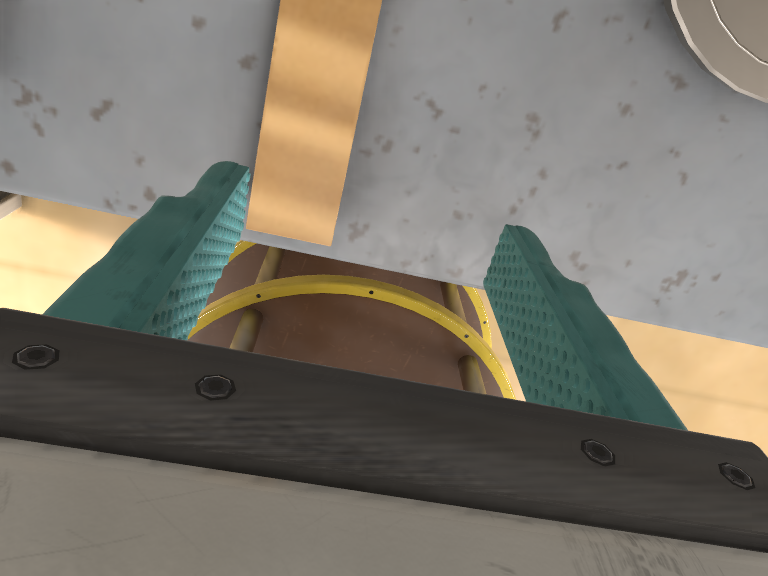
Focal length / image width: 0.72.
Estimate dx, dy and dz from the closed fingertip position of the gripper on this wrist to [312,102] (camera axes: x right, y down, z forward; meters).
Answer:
(-0.042, -0.099, 0.172)

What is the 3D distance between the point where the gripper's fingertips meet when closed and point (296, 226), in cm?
20.8

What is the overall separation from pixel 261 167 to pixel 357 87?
0.082 metres

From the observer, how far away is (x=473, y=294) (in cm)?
98.8

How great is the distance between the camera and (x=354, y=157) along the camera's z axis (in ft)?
1.320

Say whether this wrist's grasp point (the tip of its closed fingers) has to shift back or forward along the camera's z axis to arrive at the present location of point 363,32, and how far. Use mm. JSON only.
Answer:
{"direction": "forward", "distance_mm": 159}

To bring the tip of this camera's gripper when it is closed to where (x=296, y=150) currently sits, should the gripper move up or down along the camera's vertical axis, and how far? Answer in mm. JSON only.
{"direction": "up", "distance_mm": 71}

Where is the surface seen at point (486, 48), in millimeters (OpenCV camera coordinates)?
(68, -159, 368)

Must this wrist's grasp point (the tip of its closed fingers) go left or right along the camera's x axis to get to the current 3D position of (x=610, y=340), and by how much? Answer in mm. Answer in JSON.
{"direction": "right", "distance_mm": 55}

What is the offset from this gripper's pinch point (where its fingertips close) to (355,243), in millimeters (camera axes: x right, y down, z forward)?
(-19, -15, 250)

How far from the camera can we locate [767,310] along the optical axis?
47.1 centimetres

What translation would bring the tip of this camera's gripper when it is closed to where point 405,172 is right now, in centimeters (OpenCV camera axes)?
(1.9, -6.5, 22.4)

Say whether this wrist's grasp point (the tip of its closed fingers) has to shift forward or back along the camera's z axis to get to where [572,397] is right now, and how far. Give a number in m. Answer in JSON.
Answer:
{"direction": "back", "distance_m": 0.067}

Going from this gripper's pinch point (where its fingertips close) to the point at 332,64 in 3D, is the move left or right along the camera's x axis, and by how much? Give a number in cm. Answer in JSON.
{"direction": "left", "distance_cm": 2.9}

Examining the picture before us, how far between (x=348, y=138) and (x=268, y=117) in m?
0.053

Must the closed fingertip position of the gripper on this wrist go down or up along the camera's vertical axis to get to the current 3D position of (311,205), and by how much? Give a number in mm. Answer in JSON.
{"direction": "up", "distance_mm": 37}

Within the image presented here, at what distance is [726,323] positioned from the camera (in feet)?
1.565

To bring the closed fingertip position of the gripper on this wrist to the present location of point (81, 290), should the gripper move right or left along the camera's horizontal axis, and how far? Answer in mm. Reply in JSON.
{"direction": "left", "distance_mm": 49}

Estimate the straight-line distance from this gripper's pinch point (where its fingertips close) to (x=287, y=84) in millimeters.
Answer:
208

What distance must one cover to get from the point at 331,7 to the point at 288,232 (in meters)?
0.144
